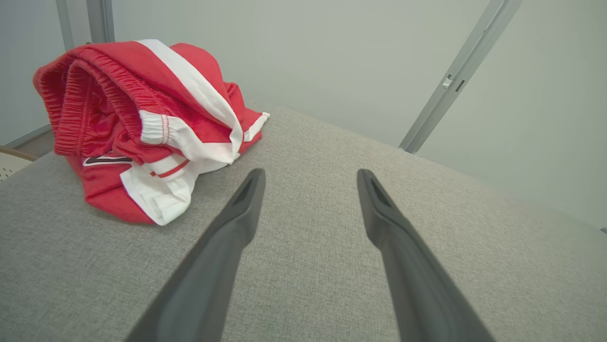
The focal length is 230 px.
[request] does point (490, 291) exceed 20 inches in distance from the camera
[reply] No
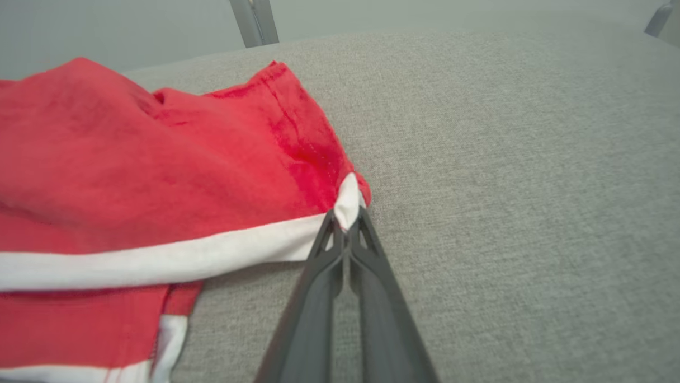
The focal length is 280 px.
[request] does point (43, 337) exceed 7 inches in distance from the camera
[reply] No
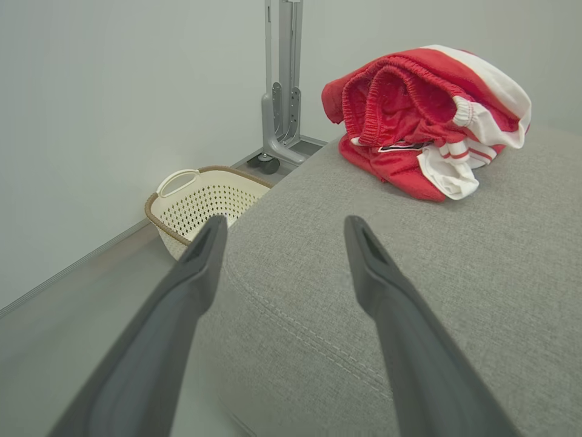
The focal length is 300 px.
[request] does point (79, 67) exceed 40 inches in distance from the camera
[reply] No
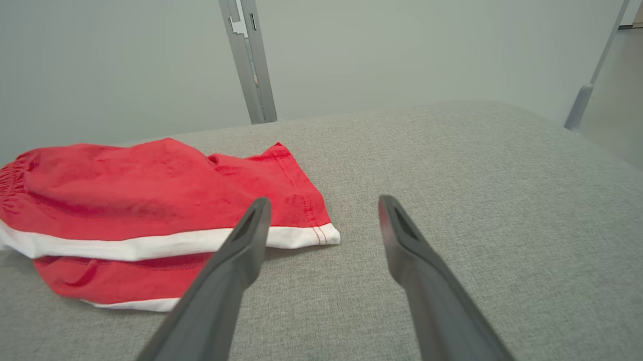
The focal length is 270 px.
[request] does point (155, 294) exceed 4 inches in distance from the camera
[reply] Yes
